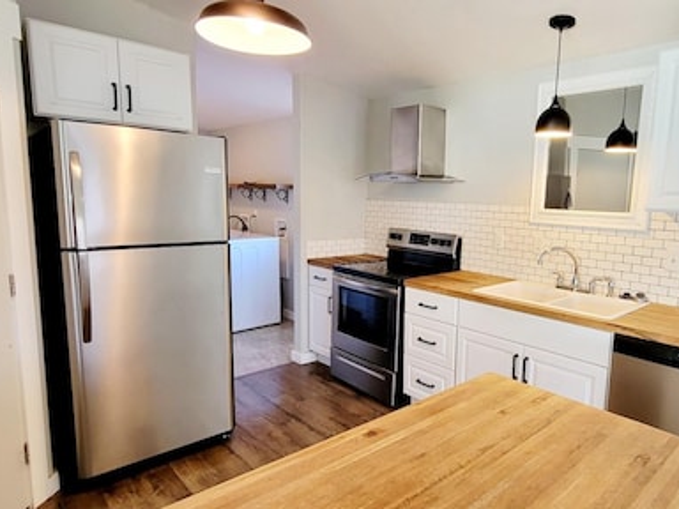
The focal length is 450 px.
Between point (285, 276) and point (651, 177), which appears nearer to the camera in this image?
point (651, 177)

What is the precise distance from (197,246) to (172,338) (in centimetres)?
49

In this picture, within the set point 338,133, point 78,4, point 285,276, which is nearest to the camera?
point 78,4

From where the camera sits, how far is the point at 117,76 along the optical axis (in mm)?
2363

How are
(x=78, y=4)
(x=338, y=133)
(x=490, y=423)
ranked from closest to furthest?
(x=490, y=423), (x=78, y=4), (x=338, y=133)

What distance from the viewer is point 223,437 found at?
9.19 ft

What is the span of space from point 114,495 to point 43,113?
178 cm

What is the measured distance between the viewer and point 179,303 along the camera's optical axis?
2494mm

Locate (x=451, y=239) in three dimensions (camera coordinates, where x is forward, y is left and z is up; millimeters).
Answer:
(3369, -880, 116)

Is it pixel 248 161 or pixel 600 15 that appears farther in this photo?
pixel 248 161

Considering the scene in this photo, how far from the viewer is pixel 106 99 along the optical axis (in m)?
2.35

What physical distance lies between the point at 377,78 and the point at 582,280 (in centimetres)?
213

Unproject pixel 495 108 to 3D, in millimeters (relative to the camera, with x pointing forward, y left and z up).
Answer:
(3051, -1120, 1034)

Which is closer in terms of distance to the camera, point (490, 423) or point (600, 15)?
point (490, 423)

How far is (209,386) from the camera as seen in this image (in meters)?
2.65

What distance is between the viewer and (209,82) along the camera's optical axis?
4260 mm

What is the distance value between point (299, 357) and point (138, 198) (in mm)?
2148

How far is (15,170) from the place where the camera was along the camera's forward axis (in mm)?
2141

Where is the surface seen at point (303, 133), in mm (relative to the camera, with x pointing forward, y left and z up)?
(3722, 258, 975)

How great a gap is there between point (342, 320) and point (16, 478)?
1.98m

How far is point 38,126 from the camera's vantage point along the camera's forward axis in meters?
2.44

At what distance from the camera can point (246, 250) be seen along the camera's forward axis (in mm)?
4962

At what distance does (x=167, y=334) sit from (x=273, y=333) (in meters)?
2.48
